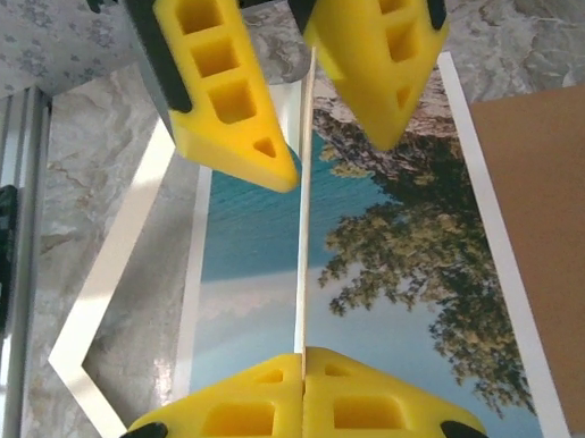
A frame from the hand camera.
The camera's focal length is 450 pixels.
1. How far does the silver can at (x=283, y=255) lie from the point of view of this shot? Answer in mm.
not in frame
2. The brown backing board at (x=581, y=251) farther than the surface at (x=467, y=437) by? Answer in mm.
291
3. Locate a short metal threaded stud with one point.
not in frame
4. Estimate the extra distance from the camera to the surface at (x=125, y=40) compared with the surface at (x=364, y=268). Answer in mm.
295
